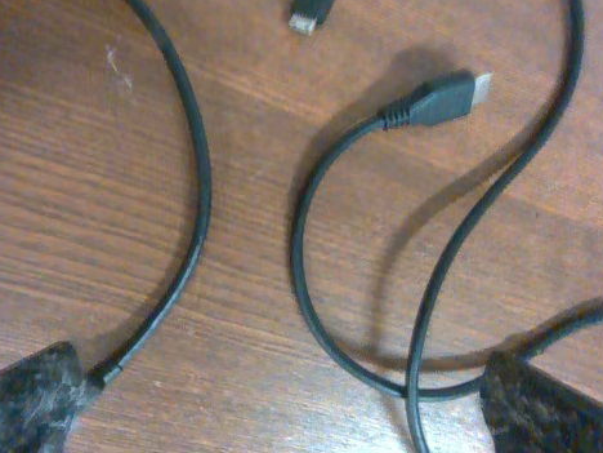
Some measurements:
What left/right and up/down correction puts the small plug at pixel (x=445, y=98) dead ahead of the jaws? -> right: 0.070 metres and up: 0.039 metres
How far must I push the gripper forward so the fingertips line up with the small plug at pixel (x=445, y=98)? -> ~0.121 metres
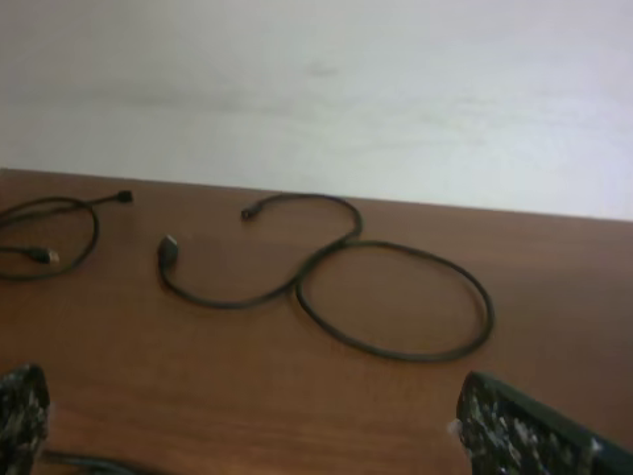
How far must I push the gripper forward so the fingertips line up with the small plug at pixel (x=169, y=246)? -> ~0.347 metres
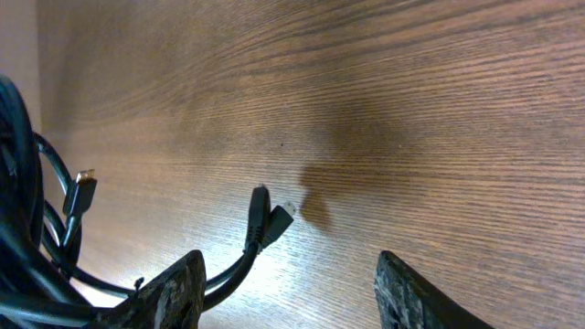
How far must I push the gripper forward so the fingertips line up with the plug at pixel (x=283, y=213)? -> ~0.099 metres
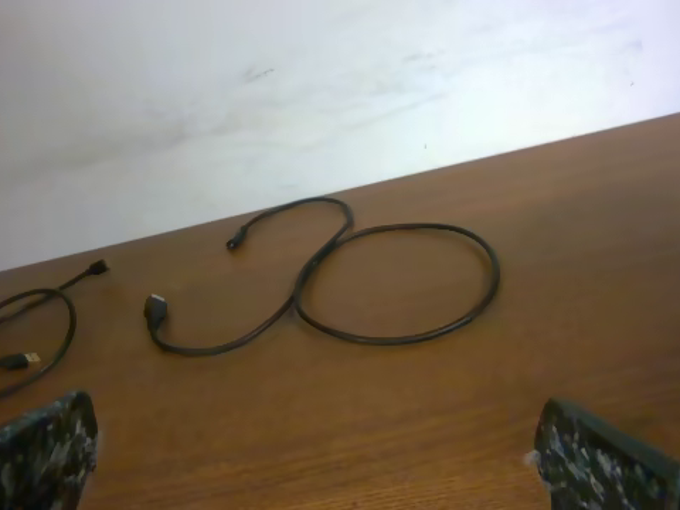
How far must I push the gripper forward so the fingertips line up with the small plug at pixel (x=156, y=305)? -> ~0.318 metres
